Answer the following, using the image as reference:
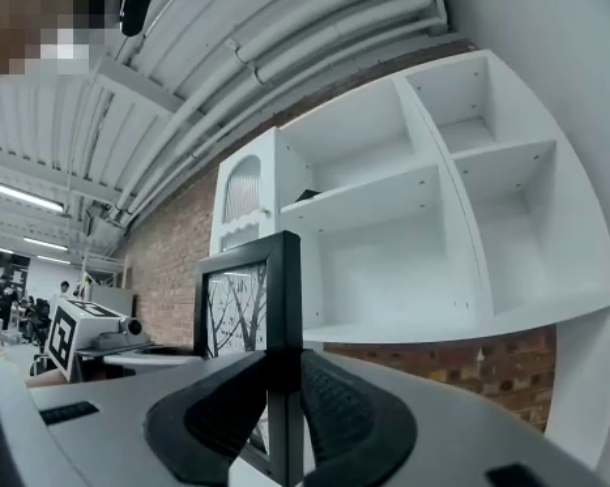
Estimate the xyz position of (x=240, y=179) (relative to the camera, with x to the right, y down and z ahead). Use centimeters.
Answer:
(-22.2, -22.9, 66.0)

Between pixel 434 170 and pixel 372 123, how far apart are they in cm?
34.5

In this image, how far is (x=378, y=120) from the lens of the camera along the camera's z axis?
591 millimetres

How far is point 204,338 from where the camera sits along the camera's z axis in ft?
0.455

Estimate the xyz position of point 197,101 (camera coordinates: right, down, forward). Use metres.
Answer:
(-0.634, -0.891, 0.970)

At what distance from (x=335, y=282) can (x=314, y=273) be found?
0.084 m

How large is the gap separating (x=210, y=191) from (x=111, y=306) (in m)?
1.745

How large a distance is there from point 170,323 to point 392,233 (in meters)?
1.626

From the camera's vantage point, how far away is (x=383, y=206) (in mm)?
527

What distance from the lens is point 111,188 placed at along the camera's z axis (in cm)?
202.7

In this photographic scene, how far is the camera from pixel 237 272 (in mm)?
135

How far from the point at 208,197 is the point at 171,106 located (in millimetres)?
806

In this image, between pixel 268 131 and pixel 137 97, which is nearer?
pixel 268 131

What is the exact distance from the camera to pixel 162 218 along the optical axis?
5.894 ft

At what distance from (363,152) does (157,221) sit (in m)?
2.209

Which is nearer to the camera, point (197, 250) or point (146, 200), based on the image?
point (197, 250)

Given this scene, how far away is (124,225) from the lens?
2234mm

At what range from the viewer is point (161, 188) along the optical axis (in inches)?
65.58

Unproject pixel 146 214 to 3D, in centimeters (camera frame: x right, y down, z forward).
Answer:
(-211.1, -41.8, 217.6)

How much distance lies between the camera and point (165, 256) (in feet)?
5.071

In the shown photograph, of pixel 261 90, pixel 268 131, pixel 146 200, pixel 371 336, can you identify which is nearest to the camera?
pixel 371 336

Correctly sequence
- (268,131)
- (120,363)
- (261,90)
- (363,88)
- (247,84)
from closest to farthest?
1. (120,363)
2. (363,88)
3. (268,131)
4. (247,84)
5. (261,90)

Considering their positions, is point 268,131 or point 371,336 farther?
point 268,131
